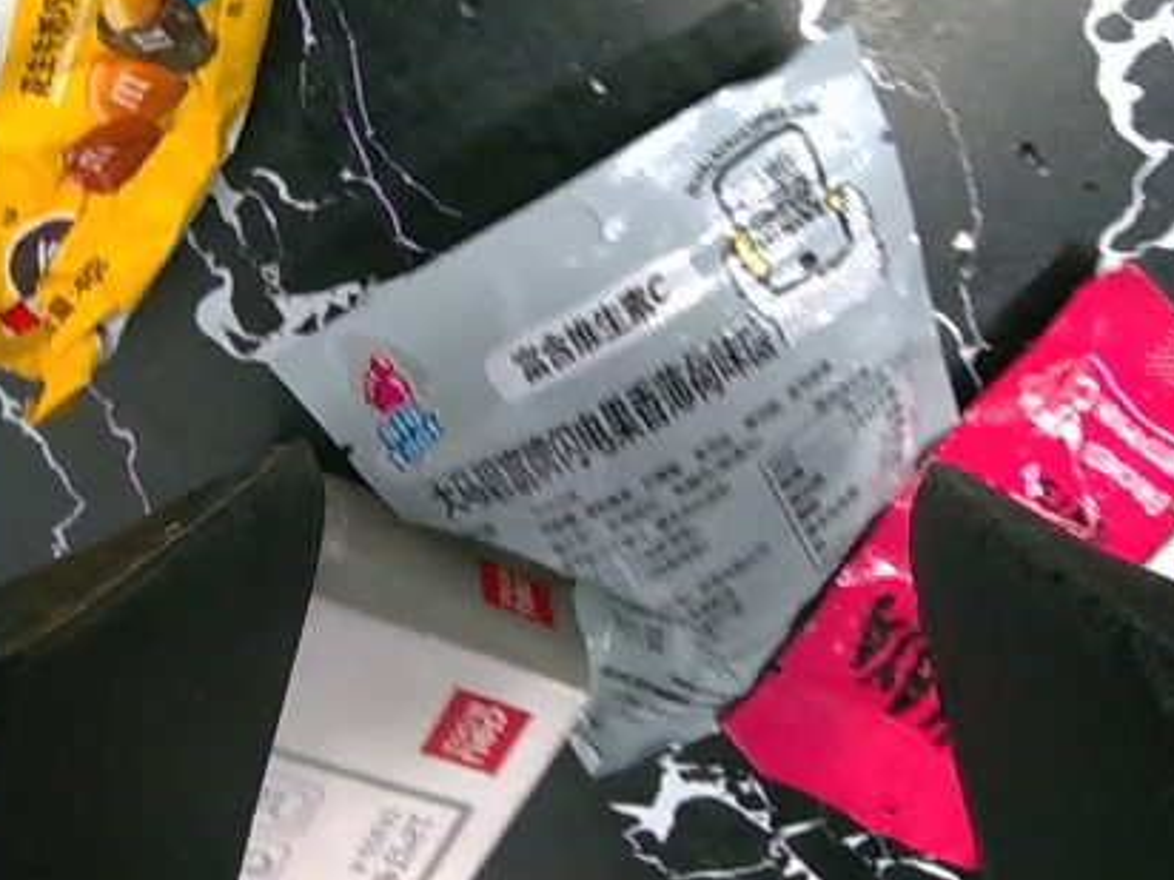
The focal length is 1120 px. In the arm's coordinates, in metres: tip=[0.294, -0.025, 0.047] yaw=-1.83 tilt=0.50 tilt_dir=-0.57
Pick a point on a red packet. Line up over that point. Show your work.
Red packet: pixel (1121, 428)
Spot straight below the gripper: (603, 466)
Error right in the image ≈ 0.087 m
Error up in the image ≈ -0.009 m, ignoring height (the point only appears above the landing spot because of the viewpoint)
Image right, in the arm's axes = (cos(yaw), sin(yaw)) = (cos(-1.83), sin(-1.83)) = (-0.256, -0.967)
Image up, in the arm's axes = (-sin(yaw), cos(yaw)) = (0.967, -0.256)
Move = error right * image right + error up * image up = 0.087 * (-0.256, -0.967) + (-0.009) * (0.967, -0.256) = (-0.031, -0.082) m
Target = tip + move = (0.294, -0.025) + (-0.031, -0.082) = (0.263, -0.107) m
Length of the move = sqrt((-0.031)^2 + (-0.082)^2) = 0.088 m
Lined up before moving (within 0.02 m)? 0.088 >= 0.02, so no
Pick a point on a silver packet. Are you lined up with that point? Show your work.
Silver packet: pixel (665, 385)
Spot straight below the gripper: (603, 466)
Error right in the image ≈ 0.009 m
Error up in the image ≈ 0.011 m
Image right, in the arm's axes = (cos(yaw), sin(yaw)) = (cos(-1.83), sin(-1.83)) = (-0.256, -0.967)
Image up, in the arm's axes = (-sin(yaw), cos(yaw)) = (0.967, -0.256)
Move = error right * image right + error up * image up = 0.009 * (-0.256, -0.967) + 0.011 * (0.967, -0.256) = (0.008, -0.012) m
Target = tip + move = (0.294, -0.025) + (0.008, -0.012) = (0.302, -0.037) m
Length of the move = sqrt(0.008^2 + (-0.012)^2) = 0.014 m
Lined up (within 0.02 m)? 0.014 < 0.02, so yes
